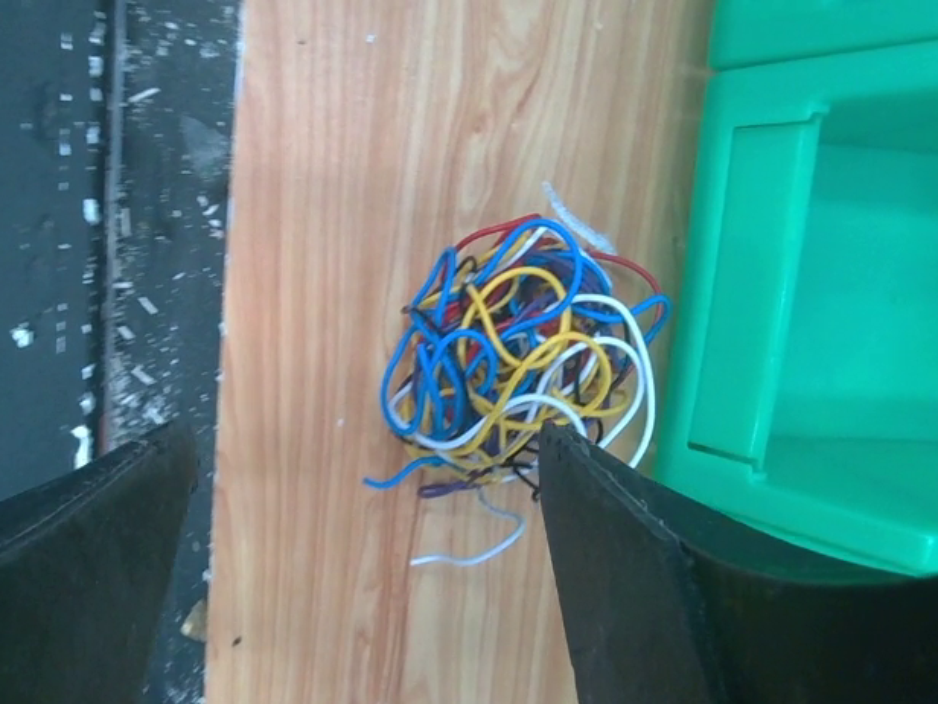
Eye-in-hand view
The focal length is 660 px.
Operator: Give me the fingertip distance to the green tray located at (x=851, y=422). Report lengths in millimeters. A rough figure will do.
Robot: 185
